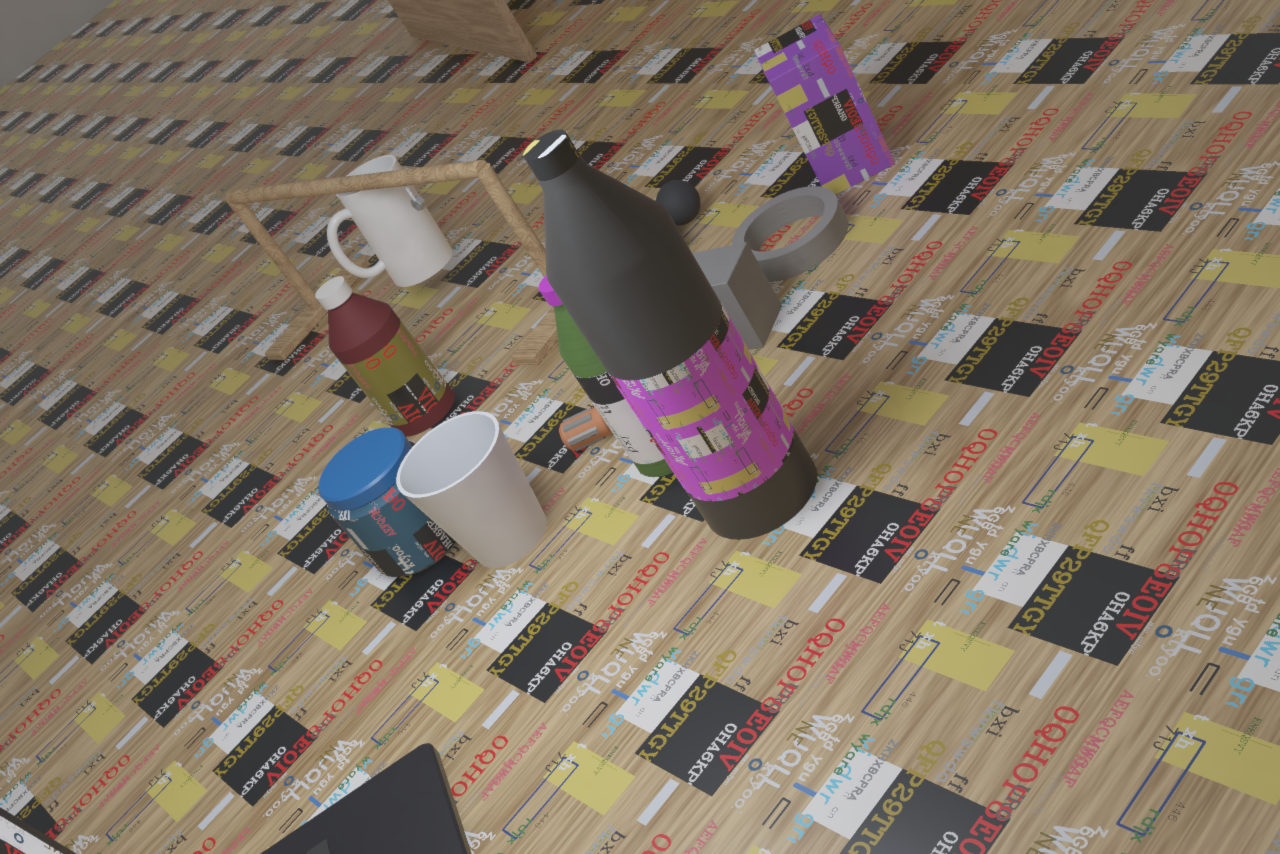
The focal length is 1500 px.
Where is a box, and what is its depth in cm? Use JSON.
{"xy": [824, 105], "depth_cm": 128.0}
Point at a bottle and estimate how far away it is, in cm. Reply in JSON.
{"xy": [384, 359], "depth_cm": 133.1}
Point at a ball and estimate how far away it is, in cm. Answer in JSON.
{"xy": [680, 201], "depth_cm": 139.5}
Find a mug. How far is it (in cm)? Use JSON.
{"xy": [391, 230], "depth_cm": 148.9}
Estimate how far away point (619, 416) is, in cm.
111.2
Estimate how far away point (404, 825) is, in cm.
98.0
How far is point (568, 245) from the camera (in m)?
0.92
